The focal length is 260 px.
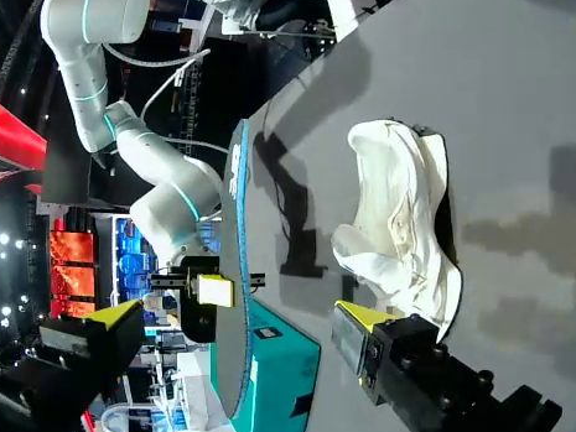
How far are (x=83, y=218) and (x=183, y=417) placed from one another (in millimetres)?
5084

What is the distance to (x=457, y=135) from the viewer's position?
0.868ft

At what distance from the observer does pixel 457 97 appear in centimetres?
25.5

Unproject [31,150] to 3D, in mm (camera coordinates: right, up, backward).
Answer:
(-5207, 1377, -3314)

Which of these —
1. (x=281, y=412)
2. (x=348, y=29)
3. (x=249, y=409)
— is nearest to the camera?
(x=281, y=412)

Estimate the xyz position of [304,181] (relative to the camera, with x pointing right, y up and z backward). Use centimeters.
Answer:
(3.6, 7.6, -57.4)

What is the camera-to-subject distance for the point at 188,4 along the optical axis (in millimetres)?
3733

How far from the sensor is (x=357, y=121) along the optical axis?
42.6cm

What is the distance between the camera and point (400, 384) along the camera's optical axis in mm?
60

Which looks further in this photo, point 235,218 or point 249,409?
point 249,409

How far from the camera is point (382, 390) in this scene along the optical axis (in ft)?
0.226

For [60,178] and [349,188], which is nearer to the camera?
[349,188]

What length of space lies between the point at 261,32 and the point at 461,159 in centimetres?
159.9

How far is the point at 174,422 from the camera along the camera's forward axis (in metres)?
3.560

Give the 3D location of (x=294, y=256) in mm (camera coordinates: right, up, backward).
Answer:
(15, -94, -599)

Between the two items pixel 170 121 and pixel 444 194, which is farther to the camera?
pixel 170 121

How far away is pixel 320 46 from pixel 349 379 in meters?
1.996

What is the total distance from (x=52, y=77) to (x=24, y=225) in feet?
12.427

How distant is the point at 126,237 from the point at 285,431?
6.048 meters

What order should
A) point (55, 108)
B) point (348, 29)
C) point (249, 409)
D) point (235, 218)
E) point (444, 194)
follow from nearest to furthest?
point (235, 218)
point (444, 194)
point (249, 409)
point (348, 29)
point (55, 108)

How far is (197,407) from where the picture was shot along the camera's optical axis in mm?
3690

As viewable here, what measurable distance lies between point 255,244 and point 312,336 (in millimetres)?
360

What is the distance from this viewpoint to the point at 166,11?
3687 millimetres
